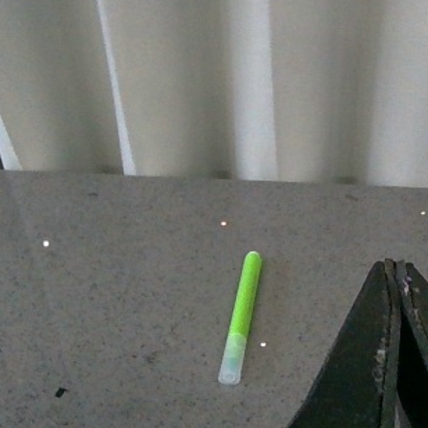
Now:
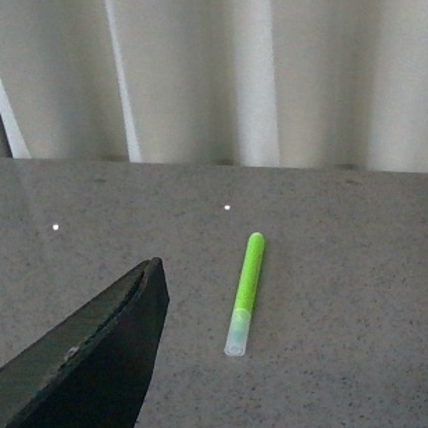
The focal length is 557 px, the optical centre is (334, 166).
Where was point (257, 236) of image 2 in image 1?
[254, 255]
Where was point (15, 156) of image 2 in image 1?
[6, 167]
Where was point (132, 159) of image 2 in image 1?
[126, 171]
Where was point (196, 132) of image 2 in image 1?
[192, 144]
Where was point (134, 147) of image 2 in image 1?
[128, 159]
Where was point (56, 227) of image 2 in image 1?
[46, 243]
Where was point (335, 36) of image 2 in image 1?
[335, 48]
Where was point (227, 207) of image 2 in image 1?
[223, 223]
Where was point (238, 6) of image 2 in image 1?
[236, 16]
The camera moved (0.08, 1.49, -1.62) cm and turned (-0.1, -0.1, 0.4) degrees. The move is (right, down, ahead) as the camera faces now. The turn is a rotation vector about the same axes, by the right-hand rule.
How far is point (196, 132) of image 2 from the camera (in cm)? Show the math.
In image 1: (192, 144)
Lens distortion: small
Without the rotation = (192, 144) rotated by (0.1, 0.1, -0.4) degrees = (193, 144)
Parallax in y = 144 - 132 = 12 px
Pixels from centre = 144 - 166 = -22 px
Depth = (focal length · move down - pixels from centre · move ahead) / parallax = (557 · 1.49 - (-22) · (-1.62)) / 12 = (829.93 - 35.64) / 12 = 794.29 / 12 = 66.2 cm
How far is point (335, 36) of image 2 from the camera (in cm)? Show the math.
In image 1: (335, 48)
Lens distortion: small
Without the rotation = (335, 48) rotated by (0.1, 0.1, -0.4) degrees = (335, 47)
Parallax in y = 47 - 36 = 11 px
Pixels from centre = 47 - 166 = -119 px
Depth = (focal length · move down - pixels from centre · move ahead) / parallax = (557 · 1.49 - (-119) · (-1.62)) / 11 = (829.93 - 192.78) / 11 = 637.15 / 11 = 57.9 cm
